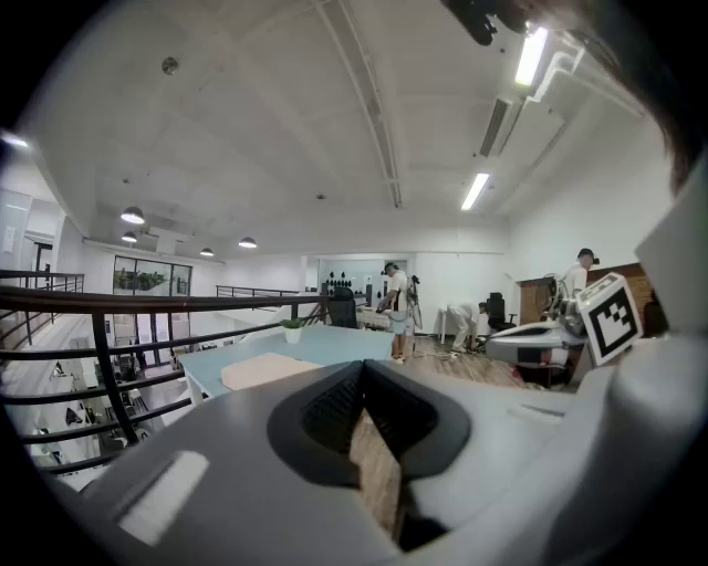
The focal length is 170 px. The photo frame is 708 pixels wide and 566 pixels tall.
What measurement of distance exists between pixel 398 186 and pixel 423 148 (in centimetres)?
105.9

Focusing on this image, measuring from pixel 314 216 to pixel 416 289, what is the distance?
12.035 ft

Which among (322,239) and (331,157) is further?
(322,239)

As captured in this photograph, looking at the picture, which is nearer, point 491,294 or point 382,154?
point 382,154

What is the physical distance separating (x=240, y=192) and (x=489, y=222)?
635.4 centimetres

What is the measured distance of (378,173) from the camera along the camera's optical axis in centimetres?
296.4

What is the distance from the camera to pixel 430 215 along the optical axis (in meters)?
4.001

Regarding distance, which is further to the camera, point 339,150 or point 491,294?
point 491,294

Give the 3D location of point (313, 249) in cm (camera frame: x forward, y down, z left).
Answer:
(462.2, -90.8, 124.5)

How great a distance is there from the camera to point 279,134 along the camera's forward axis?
78.43 inches

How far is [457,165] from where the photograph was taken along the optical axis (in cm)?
238.8

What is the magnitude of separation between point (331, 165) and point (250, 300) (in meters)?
2.946

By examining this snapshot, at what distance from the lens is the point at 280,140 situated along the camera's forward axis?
2.129 m

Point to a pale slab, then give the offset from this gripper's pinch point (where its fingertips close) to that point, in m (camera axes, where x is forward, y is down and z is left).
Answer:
(269,371), offset (0.386, 0.261, 0.311)

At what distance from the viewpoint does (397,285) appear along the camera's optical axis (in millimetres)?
2485

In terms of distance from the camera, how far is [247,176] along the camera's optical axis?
283.7 centimetres

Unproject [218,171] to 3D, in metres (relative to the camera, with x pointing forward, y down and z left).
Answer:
(2.506, -2.283, 2.894)

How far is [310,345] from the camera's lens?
972 millimetres
